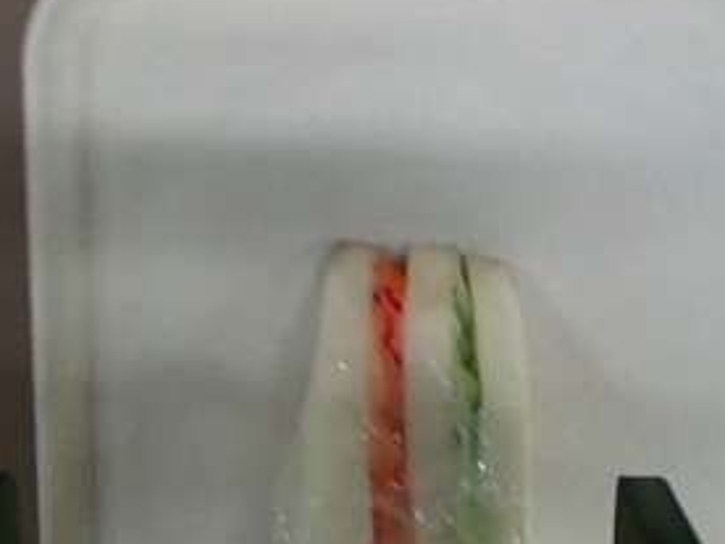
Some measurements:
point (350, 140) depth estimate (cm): 25.9
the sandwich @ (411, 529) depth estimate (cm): 23.1
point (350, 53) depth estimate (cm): 25.3
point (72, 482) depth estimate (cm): 29.3
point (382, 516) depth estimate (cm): 23.1
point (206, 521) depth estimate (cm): 29.4
